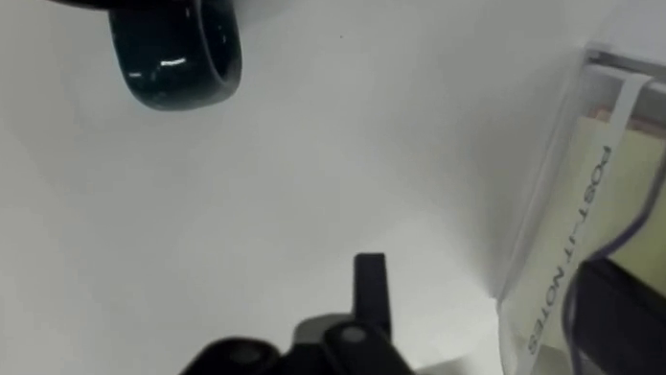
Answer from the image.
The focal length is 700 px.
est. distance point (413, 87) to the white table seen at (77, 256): 15.8 cm
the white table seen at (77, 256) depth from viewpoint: 30.1 cm
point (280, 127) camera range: 28.5 cm
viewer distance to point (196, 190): 29.3 cm
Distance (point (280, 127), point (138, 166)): 6.0 cm
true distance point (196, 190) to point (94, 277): 6.0 cm
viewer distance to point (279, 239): 29.9 cm
